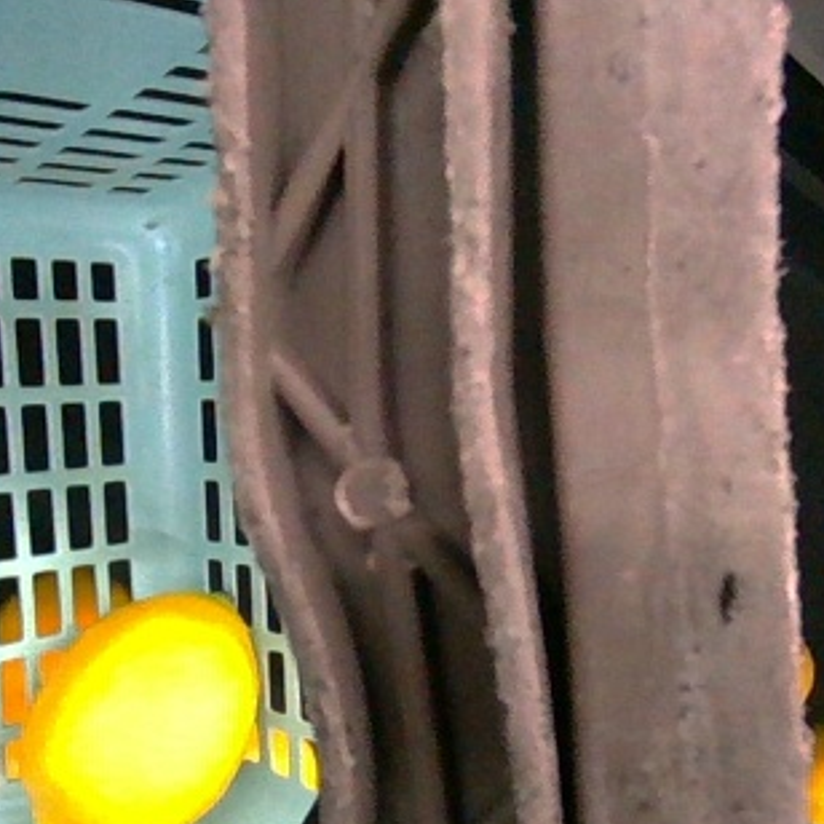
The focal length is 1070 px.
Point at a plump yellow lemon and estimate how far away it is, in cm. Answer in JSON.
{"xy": [145, 723], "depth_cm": 32.1}
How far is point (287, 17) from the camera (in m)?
0.073
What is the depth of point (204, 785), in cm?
33.4
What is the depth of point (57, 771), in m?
0.315
